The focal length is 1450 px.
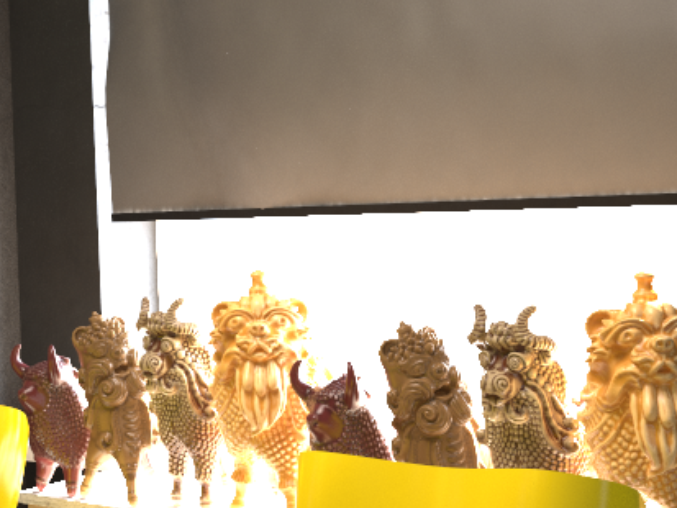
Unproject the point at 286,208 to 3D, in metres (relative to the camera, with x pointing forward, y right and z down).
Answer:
(4.47, -0.16, -0.14)

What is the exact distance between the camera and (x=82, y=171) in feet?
16.5

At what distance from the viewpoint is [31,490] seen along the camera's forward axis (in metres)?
4.34

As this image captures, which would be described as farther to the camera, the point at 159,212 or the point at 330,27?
the point at 159,212

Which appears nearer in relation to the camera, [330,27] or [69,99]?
[330,27]

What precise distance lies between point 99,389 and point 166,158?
100 centimetres

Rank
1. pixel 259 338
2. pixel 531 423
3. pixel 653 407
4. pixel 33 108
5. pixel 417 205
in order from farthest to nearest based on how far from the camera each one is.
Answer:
1. pixel 33 108
2. pixel 417 205
3. pixel 259 338
4. pixel 531 423
5. pixel 653 407

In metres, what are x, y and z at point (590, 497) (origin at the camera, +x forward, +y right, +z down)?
(2.51, 0.42, 0.40)

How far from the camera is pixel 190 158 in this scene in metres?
4.71

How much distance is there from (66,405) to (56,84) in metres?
1.37

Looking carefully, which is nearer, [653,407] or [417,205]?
[653,407]

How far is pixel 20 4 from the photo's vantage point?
17.0ft

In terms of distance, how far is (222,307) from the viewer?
3.77 meters

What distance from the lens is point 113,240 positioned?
5048mm

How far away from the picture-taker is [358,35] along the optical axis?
4.25 m

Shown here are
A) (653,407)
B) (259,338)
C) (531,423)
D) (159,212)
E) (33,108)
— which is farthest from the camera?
(33,108)

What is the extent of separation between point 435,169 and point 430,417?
0.97 m

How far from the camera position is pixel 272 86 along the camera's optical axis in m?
4.44

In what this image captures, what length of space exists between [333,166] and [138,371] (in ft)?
2.76

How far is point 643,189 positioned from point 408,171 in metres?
0.72

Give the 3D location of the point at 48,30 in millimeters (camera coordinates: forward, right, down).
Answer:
(5092, -1039, -798)

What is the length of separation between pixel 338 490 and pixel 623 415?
0.67 metres

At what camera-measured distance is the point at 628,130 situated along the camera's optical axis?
3.75m
